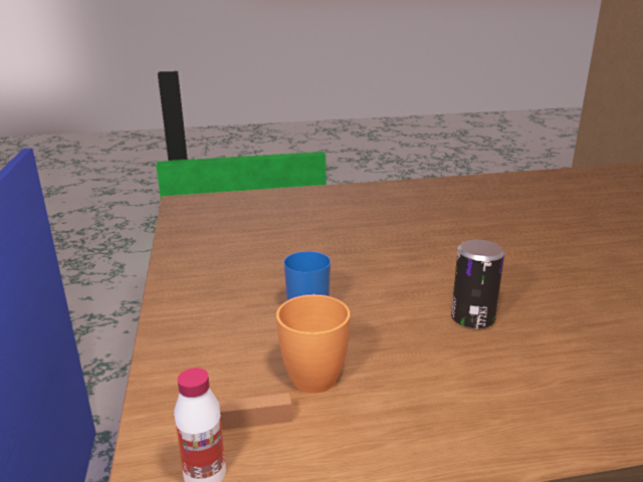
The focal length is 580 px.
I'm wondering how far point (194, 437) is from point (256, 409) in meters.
0.114 metres
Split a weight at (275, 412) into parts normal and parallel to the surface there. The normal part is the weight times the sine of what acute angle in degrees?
0°
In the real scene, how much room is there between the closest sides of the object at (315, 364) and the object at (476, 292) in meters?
0.202 metres
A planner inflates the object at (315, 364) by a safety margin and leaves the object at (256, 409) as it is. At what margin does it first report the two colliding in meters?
0.029 metres
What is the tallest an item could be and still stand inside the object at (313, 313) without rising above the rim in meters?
0.096 metres
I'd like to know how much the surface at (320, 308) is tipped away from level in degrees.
88°
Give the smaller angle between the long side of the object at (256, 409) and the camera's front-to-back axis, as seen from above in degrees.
81°
